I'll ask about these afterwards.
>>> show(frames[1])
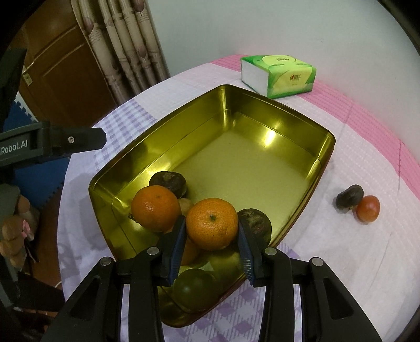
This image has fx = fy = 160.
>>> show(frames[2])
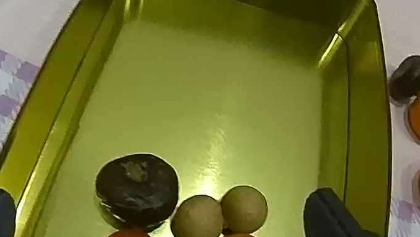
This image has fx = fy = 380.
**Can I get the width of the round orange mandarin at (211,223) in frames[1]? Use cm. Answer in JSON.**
{"estimate_cm": 3.6}

